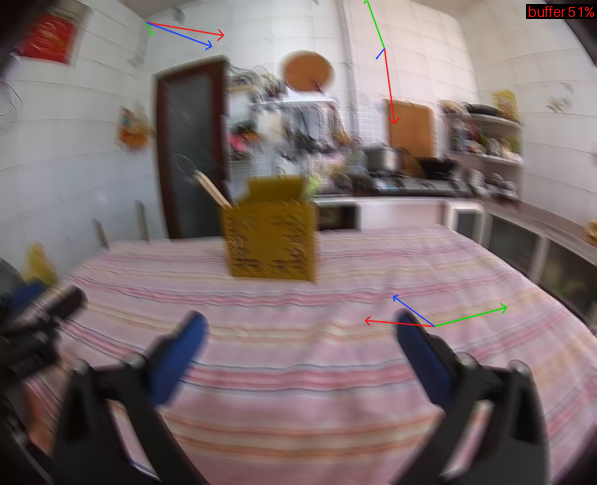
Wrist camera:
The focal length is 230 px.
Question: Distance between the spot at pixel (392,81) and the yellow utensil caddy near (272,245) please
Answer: 6.0 ft

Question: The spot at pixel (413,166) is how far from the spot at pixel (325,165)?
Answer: 2.4 ft

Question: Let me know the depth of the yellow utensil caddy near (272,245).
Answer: 1.2 ft

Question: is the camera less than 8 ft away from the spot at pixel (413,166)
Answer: yes

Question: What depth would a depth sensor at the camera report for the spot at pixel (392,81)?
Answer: 4.5 ft

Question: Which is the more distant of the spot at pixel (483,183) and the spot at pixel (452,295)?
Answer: the spot at pixel (483,183)

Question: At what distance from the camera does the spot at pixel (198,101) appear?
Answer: 4.6 ft

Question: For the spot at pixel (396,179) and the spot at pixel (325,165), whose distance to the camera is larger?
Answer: the spot at pixel (325,165)

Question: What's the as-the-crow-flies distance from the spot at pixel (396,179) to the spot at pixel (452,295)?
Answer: 3.5 ft

